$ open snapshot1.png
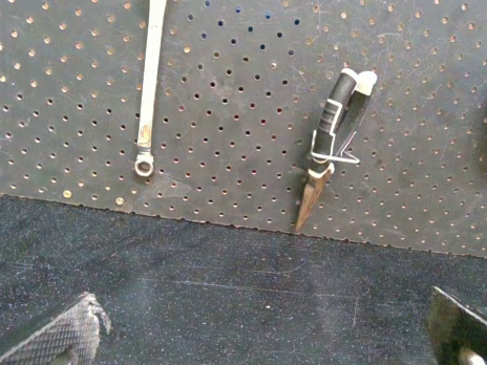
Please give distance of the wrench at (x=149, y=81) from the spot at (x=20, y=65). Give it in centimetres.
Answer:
11.5
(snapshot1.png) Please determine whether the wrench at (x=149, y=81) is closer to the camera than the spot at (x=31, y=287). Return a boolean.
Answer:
False
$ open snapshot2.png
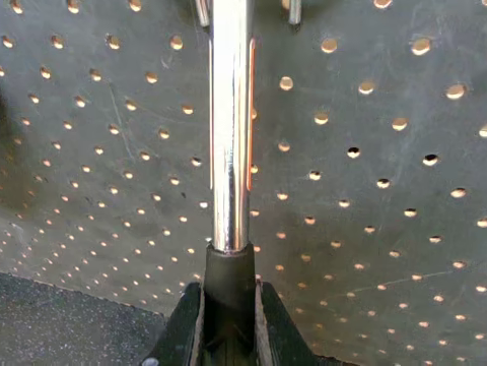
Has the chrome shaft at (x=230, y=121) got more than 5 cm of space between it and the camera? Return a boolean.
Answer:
True
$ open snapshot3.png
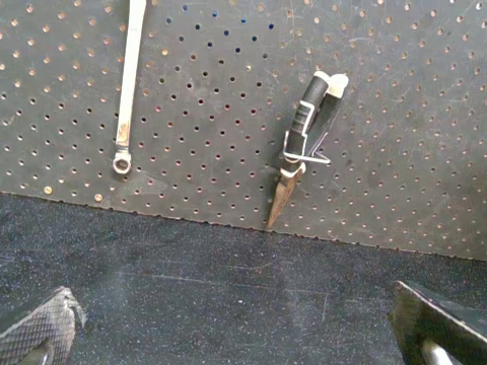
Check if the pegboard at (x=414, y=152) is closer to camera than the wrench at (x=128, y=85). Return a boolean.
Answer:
False
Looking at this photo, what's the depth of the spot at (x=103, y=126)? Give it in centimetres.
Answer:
32.3
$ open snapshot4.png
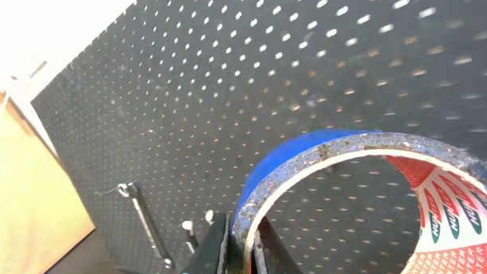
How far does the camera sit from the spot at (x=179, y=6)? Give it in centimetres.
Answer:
29.4
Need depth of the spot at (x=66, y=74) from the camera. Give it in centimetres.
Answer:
47.9
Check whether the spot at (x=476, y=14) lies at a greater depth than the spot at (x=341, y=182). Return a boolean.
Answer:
False
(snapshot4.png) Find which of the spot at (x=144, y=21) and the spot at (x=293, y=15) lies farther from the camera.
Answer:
spot at (x=144, y=21)
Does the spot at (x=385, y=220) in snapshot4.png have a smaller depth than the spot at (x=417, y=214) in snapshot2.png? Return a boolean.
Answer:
False
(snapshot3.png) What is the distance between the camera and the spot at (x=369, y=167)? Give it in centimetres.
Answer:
36.0
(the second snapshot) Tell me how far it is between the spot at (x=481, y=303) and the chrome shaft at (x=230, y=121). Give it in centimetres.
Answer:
15.5
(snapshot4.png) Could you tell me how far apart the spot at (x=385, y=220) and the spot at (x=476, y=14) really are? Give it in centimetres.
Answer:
18.5
